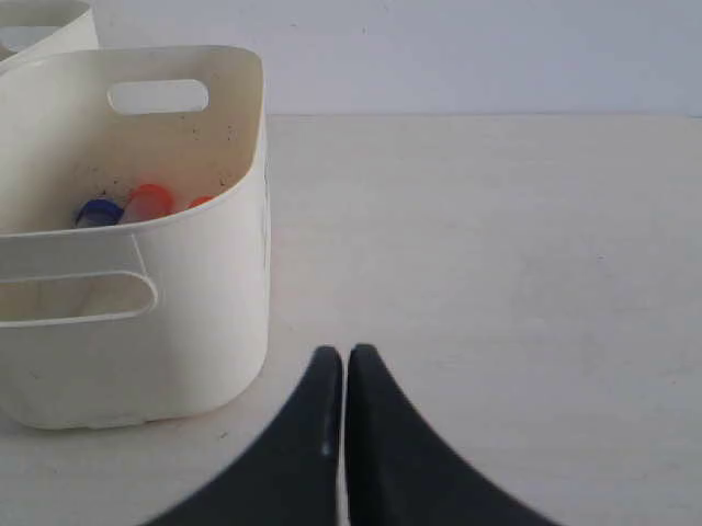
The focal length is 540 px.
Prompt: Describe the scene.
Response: A pale surface fills most of the view, with a plain light wall behind it. On the left is a cream bin with handle cutouts holding a few small items with blue and red parts, and part of a similar bin shows behind it. Two dark gripper fingers point in from the near edge.

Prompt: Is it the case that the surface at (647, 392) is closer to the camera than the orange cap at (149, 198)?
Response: Yes.

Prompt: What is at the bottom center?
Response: Dark gripper fingers

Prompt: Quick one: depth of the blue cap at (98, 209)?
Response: 451 millimetres.

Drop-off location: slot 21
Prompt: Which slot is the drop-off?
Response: The drop-off is slot 21.

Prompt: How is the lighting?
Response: The lighting is soft and fairly even, with no harsh shadows.

